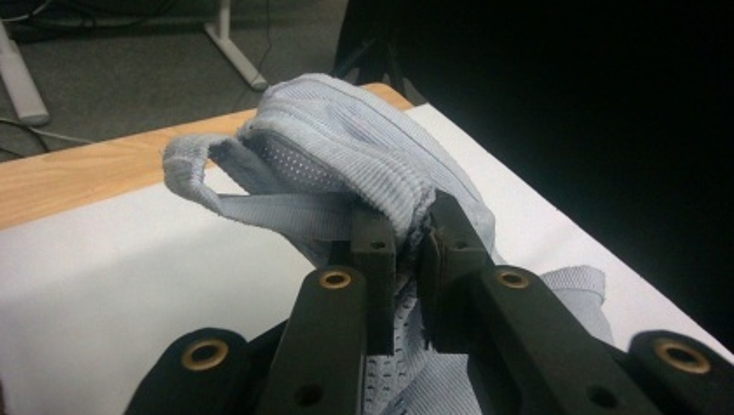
The straight-line distance between the collar at (346,147) and the spot at pixel (180,251) is 0.27 meters.
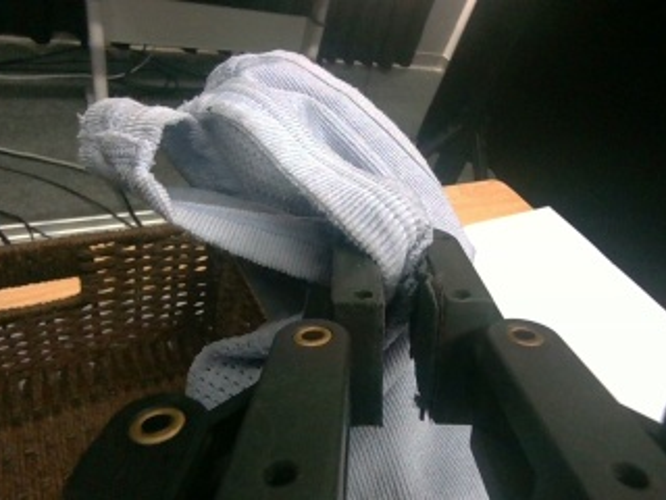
The straight-line distance between the spot at pixel (469,42) and the basket wall at (42,313) is 1.49 meters.
